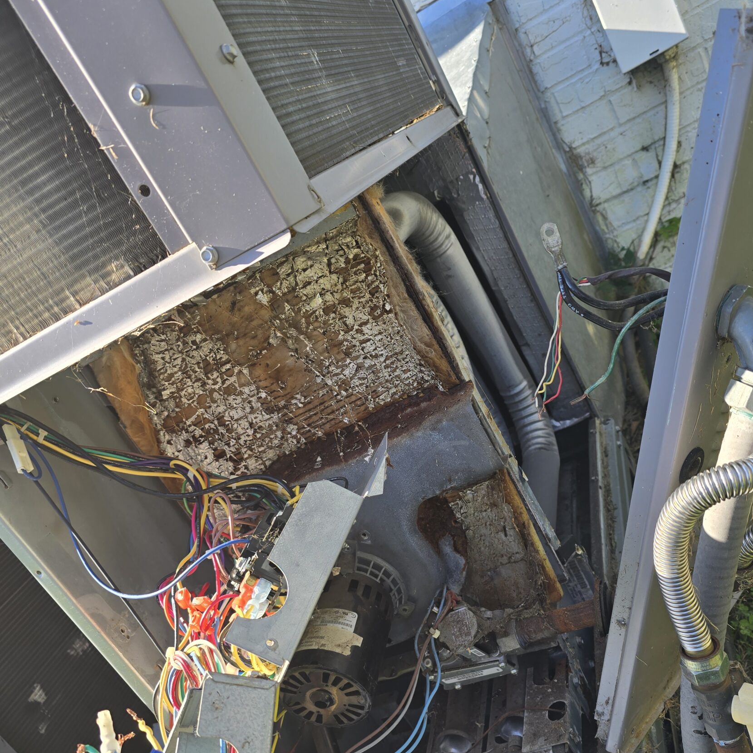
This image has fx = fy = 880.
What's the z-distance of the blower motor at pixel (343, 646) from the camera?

0.990 m.

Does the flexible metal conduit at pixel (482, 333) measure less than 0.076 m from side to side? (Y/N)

Y.

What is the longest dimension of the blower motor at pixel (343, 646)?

0.202 m.

